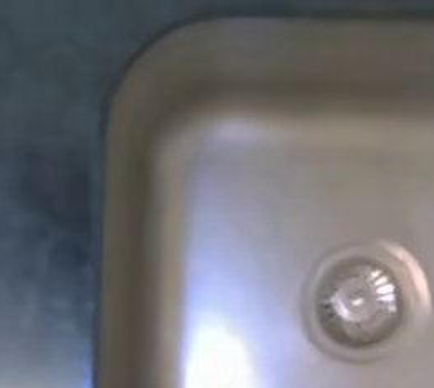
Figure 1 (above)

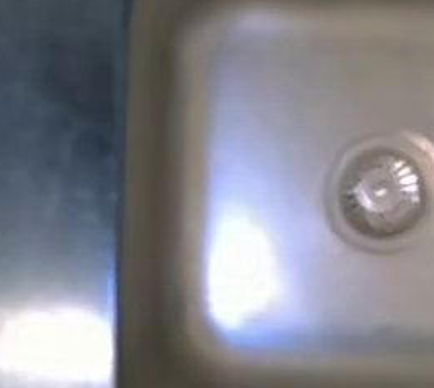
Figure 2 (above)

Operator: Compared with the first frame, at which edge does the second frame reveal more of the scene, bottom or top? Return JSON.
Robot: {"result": "bottom"}
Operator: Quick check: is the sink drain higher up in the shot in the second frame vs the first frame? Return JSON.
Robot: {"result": "yes"}
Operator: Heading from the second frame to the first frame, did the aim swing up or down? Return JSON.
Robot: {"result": "up"}
